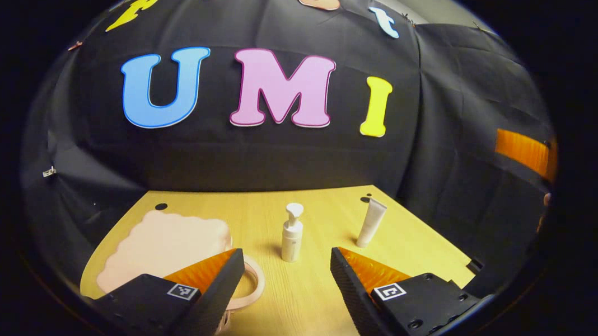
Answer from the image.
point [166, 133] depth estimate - 49.1 cm.
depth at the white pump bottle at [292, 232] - 34.9 cm.
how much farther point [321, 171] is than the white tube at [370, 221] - 34.2 cm.
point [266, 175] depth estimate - 68.3 cm.
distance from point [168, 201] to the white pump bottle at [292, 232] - 53.7 cm.
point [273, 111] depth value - 56.8 cm.
